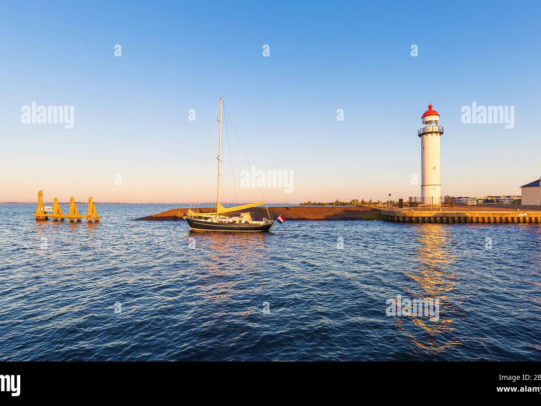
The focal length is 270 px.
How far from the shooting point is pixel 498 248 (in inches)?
1123

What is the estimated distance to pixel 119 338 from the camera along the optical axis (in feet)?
33.4

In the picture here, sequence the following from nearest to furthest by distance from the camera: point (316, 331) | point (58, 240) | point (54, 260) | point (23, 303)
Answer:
point (316, 331), point (23, 303), point (54, 260), point (58, 240)

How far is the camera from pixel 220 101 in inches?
1671

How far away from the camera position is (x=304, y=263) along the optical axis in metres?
22.9

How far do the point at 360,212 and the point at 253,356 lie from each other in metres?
64.5

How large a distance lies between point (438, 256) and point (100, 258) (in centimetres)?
3021

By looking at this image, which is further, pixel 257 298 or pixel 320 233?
pixel 320 233

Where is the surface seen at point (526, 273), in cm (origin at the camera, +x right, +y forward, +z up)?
(1757, 1912, -486)

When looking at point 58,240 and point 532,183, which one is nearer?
point 58,240

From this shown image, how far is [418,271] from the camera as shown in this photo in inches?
786

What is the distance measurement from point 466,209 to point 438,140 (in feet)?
53.3

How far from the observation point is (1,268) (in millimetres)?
20204

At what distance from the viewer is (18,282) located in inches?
669

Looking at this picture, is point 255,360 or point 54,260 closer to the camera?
point 255,360

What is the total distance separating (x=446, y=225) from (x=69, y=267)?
55399 mm

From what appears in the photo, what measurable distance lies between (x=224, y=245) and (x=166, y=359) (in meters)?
23.1

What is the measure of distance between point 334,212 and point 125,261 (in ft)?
181

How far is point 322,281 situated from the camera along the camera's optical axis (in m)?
17.7

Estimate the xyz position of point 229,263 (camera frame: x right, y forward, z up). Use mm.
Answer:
(-3439, 22921, -5051)

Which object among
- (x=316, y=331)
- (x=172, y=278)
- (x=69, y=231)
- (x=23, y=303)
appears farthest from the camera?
(x=69, y=231)

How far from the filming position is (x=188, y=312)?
1267 centimetres

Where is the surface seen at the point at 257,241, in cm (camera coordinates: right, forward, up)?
(-170, 3466, -488)
